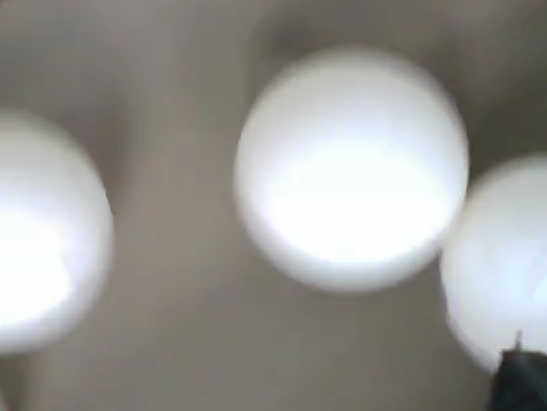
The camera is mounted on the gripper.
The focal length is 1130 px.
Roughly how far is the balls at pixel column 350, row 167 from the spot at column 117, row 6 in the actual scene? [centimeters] around 6.2 centimetres
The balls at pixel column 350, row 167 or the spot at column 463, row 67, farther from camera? the spot at column 463, row 67
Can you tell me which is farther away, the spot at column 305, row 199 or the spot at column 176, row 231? the spot at column 176, row 231
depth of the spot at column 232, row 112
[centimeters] around 22.3 centimetres
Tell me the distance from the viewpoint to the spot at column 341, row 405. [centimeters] around 22.9 centimetres
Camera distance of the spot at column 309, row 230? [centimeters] around 18.9 centimetres
